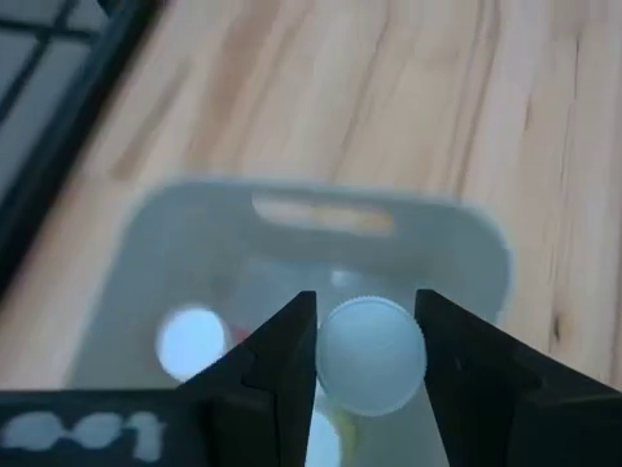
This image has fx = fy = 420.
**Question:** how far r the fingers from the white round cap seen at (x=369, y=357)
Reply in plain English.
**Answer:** From the fingertips, the distance to the white round cap seen at (x=369, y=357) comes to 2 centimeters.

